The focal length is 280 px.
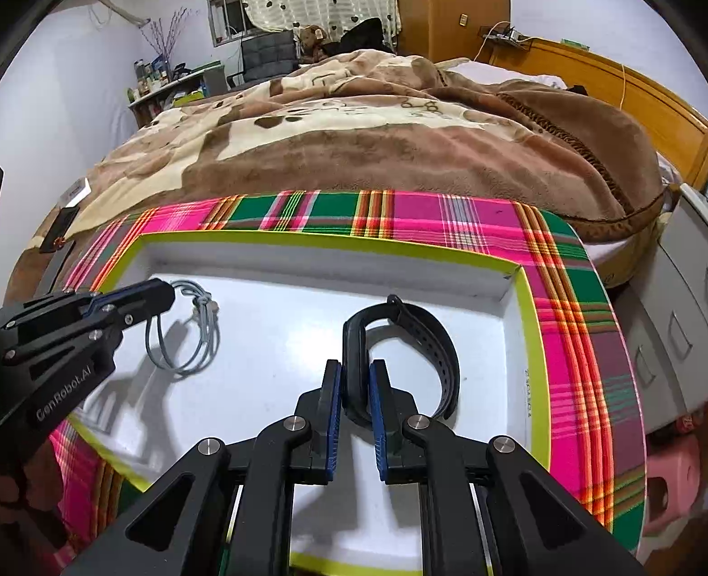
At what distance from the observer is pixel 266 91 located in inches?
32.30

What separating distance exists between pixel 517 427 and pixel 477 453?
2.39 inches

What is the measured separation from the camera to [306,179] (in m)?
0.386

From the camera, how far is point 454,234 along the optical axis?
0.655ft

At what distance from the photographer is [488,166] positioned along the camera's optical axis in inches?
14.57

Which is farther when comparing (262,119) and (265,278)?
(262,119)

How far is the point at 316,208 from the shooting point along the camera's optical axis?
0.745ft

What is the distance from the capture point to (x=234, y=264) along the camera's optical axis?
179mm

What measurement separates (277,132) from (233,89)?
5.473 feet

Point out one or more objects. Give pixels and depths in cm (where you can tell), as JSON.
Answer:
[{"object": "grey cord bracelet", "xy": [187, 353]}, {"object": "pink stool", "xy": [672, 484]}, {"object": "black wristband", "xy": [427, 339], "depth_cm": 13.0}]

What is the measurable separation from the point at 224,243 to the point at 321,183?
239 mm

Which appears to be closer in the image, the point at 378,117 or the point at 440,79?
the point at 378,117

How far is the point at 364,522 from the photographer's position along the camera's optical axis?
8.9cm

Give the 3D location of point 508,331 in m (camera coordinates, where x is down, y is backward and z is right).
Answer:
(0.024, -0.138, 0.087)

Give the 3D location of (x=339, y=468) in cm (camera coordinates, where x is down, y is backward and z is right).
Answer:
(8.0, -10.5, -0.7)

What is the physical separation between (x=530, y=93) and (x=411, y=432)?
33.22 inches

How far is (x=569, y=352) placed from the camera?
0.429ft

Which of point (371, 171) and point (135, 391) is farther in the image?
point (371, 171)
